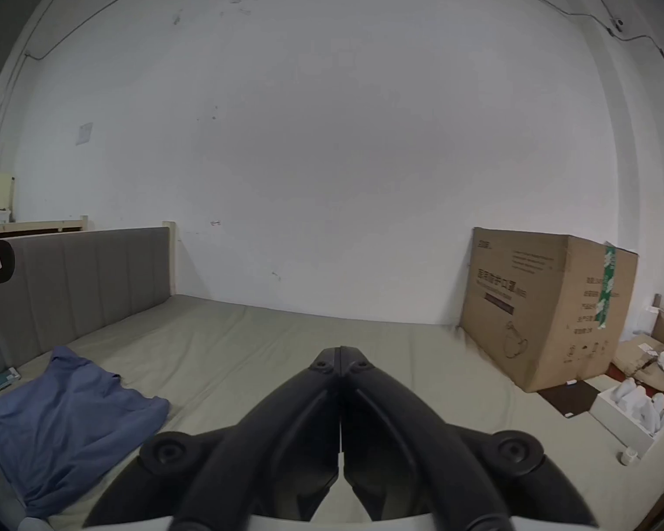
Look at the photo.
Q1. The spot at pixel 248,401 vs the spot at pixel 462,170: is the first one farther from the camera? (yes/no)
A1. no

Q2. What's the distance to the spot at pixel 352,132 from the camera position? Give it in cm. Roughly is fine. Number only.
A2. 102

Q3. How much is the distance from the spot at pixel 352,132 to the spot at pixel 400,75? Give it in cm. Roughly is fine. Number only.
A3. 41

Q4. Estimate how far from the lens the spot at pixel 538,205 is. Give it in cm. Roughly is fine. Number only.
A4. 98

